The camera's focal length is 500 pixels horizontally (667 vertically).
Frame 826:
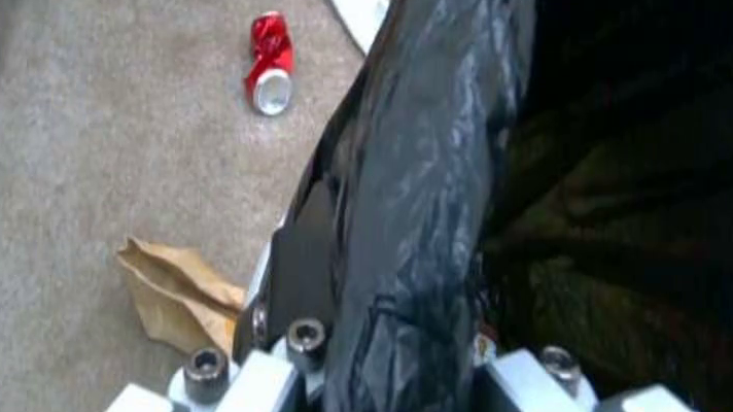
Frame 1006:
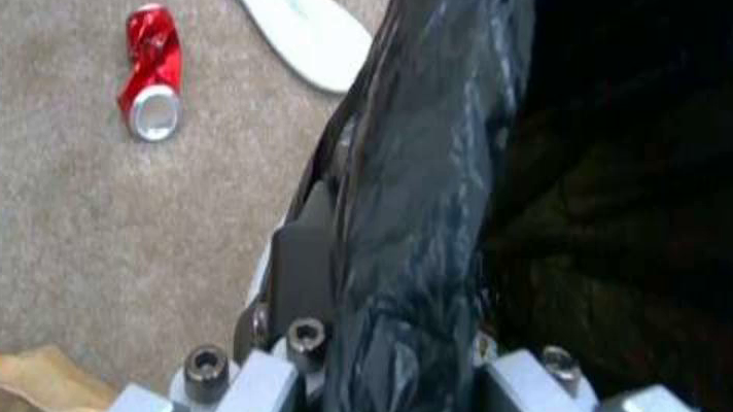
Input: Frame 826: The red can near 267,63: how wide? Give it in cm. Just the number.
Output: 5.7
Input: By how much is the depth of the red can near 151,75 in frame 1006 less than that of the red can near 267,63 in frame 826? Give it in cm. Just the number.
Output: 14.3
